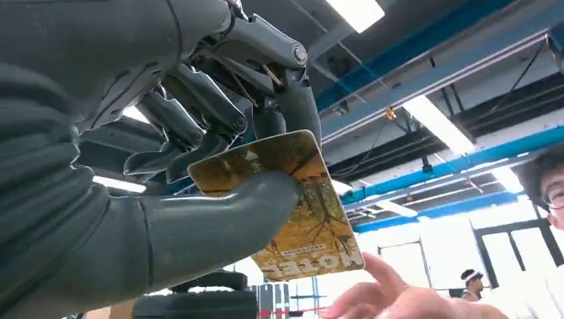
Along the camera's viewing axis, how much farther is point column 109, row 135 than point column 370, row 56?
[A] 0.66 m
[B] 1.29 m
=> [A] 0.66 m
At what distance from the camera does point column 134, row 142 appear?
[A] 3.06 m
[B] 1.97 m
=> [A] 3.06 m
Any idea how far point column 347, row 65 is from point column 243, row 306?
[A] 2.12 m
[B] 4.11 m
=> [A] 2.12 m
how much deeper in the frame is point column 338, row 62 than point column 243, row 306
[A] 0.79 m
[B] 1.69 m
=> [B] 1.69 m
